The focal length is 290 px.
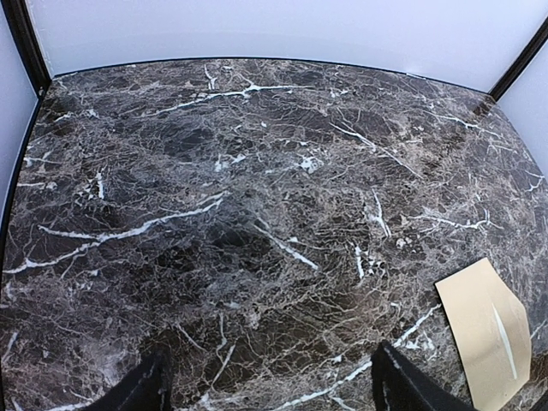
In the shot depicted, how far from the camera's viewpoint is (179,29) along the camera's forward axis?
425 mm

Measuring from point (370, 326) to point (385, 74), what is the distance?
51.1 cm

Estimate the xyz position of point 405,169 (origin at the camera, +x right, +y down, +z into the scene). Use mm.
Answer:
(214, -58, 416)

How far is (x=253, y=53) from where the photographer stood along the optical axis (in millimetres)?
505

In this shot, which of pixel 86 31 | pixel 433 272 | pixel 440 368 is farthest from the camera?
pixel 86 31

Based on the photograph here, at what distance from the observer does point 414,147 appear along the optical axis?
1.468 feet

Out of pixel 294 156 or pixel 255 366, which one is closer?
pixel 255 366

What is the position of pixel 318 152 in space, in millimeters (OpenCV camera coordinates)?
(71, -74, 396)

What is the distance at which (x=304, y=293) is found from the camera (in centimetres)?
29.8

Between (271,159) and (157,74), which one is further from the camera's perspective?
(157,74)

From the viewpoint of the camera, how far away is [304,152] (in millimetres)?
392

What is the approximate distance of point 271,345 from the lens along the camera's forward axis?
266 millimetres

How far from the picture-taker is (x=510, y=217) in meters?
0.42

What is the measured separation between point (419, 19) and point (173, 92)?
517mm

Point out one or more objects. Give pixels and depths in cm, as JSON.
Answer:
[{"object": "envelope", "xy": [475, 325], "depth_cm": 29.7}]

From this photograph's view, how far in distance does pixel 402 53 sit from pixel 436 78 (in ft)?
0.52

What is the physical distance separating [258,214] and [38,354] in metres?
0.29

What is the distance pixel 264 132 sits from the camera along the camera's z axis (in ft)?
1.30
